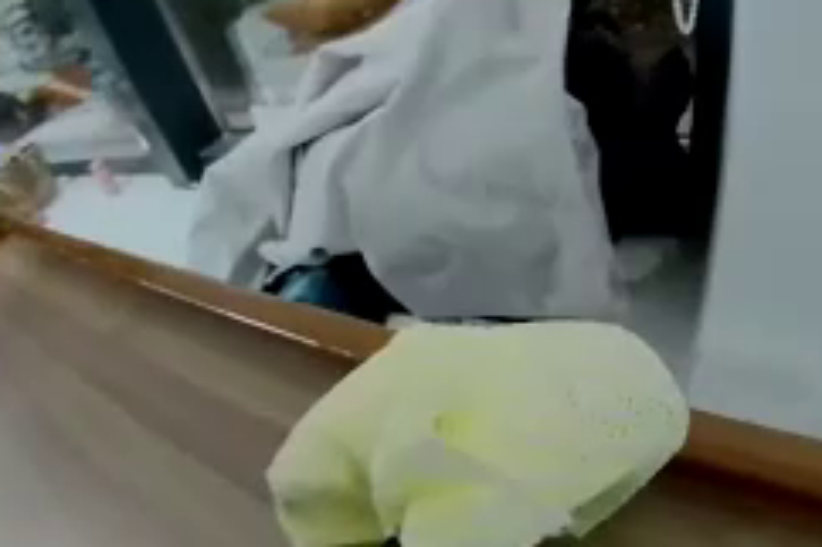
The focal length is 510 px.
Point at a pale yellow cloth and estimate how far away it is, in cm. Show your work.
Position in the image: (473, 443)
Edge pixels: (357, 368), (541, 540)
Size in the image = sqrt((541 - 357)^2 + (540 - 368)^2) = 252 px
True size ≈ 5.2 cm
Distance = focal length * true size / size in the image = 510 * 5.2 / 252 = 10.5 cm
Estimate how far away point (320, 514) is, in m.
0.10
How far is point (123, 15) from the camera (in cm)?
72.9
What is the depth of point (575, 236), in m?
0.30
